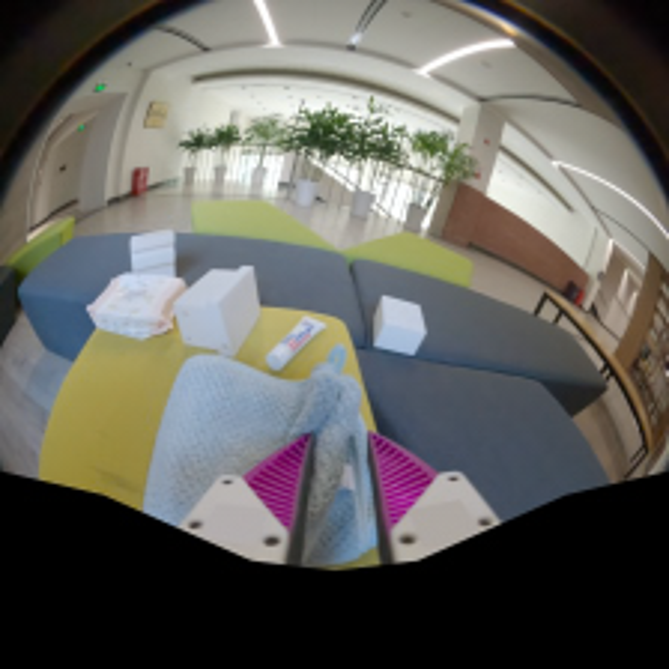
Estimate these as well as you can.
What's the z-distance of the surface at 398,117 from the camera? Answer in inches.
162.0 inches
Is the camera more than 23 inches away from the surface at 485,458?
no
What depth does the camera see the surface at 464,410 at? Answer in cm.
38.3 centimetres
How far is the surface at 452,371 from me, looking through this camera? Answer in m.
0.464 metres
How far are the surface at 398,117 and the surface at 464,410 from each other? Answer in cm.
628.1 centimetres
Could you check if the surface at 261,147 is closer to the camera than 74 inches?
no
